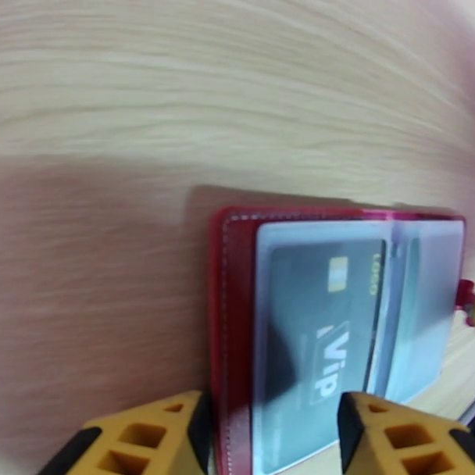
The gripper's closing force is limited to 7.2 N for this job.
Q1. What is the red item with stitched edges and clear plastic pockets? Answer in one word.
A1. Cardholder

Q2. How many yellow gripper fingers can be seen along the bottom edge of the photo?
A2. Two fingers

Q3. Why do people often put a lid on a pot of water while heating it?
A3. A lid keeps the heat in so the water boils sooner.

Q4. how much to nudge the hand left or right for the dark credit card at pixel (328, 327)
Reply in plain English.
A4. Taken left-right from the claw, the dark credit card at pixel (328, 327) is located 1.7 centimeters right.

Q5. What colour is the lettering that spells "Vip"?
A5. The "Vip" lettering is white.

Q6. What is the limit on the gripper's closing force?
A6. 7.2 N

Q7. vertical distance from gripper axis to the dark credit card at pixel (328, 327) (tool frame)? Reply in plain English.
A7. In the wrist view, the vertical jog that puts the tool tip in line with the dark credit card at pixel (328, 327) is 1.2 centimeters up.

